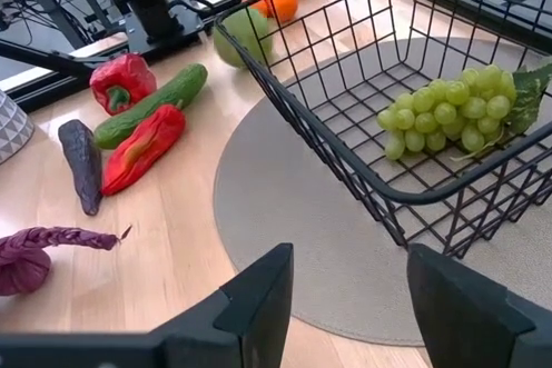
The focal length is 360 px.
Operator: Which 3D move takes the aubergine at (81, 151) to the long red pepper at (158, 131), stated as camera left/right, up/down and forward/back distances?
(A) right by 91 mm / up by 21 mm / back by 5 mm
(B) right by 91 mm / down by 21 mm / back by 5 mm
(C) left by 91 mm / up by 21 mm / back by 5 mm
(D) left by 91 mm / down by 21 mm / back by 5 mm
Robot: A
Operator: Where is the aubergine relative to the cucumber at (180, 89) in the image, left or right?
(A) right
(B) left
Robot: B
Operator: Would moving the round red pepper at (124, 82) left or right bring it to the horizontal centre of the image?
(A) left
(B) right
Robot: B
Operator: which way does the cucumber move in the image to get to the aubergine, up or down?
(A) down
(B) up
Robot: A
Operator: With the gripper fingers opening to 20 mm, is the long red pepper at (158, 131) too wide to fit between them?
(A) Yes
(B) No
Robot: A
